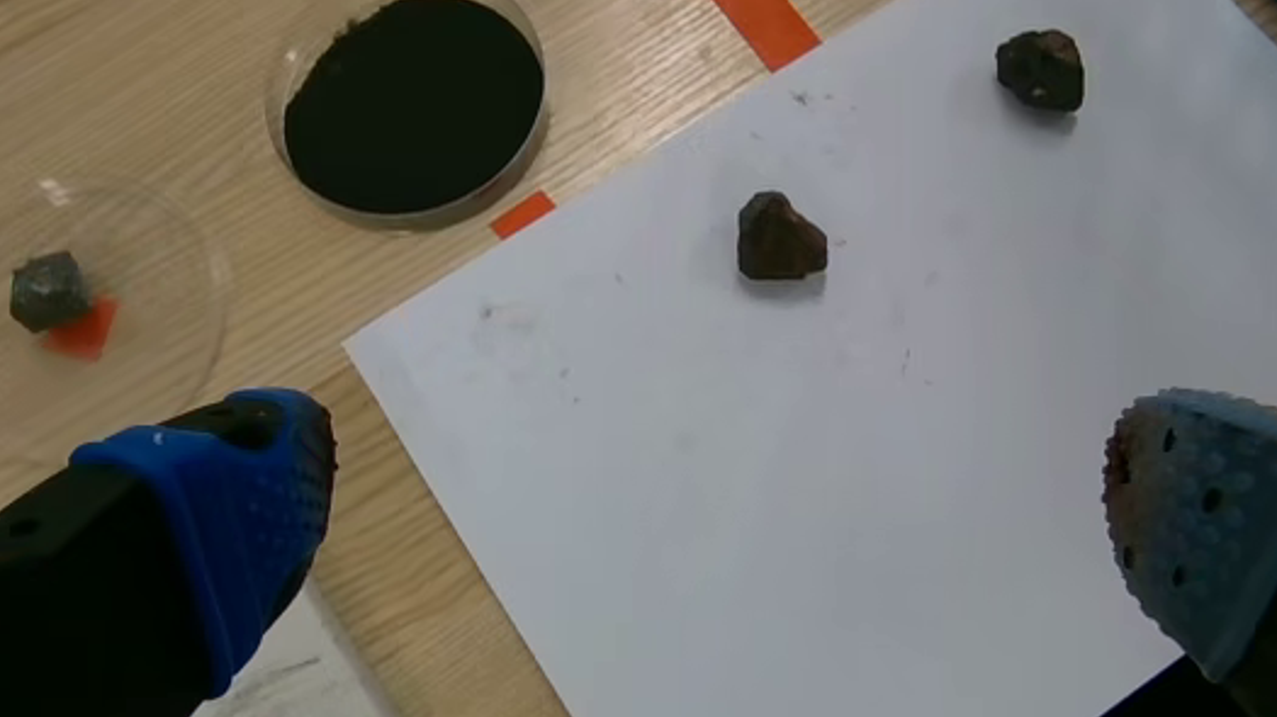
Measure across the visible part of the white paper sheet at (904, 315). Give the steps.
True size ~ 20.9 cm
Opposite edges: (761, 86), (1136, 683)
Size in the image = sqrt((1136 - 761)**2 + (683 - 86)**2) = 705 px
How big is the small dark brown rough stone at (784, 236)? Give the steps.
True size ~ 2.4 cm
Opposite edges: (740, 236), (825, 236)
Size in the image = 825 - 740 = 85 px
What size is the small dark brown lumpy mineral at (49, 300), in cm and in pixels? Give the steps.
True size ~ 2.1 cm
Opposite edges: (35, 258), (58, 327)
Size in the image = sqrt((58 - 35)**2 + (327 - 258)**2) = 73 px
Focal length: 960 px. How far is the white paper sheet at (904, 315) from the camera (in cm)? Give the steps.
Depth = focal length * true size / size in the image = 960 * 20.9 / 705 = 28.5 cm
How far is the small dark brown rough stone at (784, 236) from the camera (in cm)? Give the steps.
Depth = focal length * true size / size in the image = 960 * 2.4 / 85 = 27.1 cm
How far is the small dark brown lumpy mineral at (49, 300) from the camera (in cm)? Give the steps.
Depth = focal length * true size / size in the image = 960 * 2.1 / 73 = 27.6 cm
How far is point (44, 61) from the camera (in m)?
0.316
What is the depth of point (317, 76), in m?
0.309
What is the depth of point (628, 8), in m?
0.313
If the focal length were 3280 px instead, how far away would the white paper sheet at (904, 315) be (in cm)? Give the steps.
Depth = focal length * true size / size in the image = 3280 * 20.9 / 705 = 97.2 cm
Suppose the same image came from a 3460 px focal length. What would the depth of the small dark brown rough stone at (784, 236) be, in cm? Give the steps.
Depth = focal length * true size / size in the image = 3460 * 2.4 / 85 = 97.7 cm
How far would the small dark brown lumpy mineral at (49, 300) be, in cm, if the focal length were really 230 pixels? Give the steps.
Depth = focal length * true size / size in the image = 230 * 2.1 / 73 = 6.6 cm
